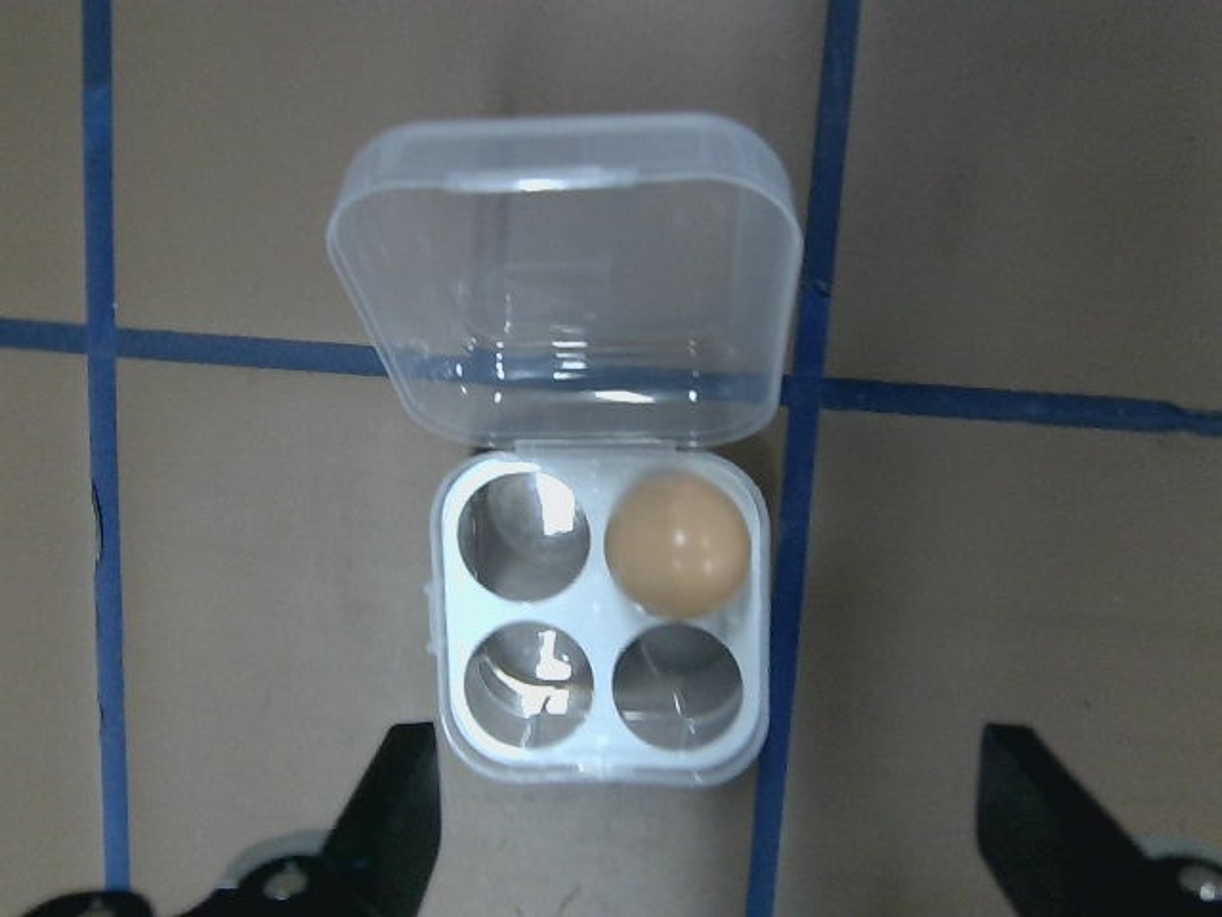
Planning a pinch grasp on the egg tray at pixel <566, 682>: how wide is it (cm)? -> 10
